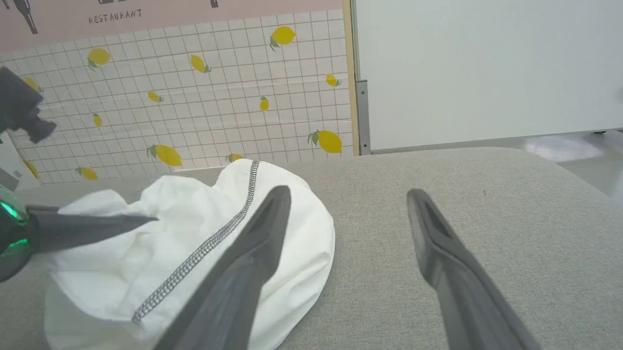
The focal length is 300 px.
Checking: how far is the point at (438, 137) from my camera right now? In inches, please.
Approx. 45.8 inches.
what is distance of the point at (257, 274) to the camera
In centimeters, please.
Approx. 8.3 centimeters.
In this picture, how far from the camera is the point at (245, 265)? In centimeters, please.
Approx. 8.0 centimeters.
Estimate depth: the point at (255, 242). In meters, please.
Approx. 0.087 meters.
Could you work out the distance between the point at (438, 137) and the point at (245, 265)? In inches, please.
Approx. 48.2 inches.
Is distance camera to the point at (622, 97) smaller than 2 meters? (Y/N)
Y.
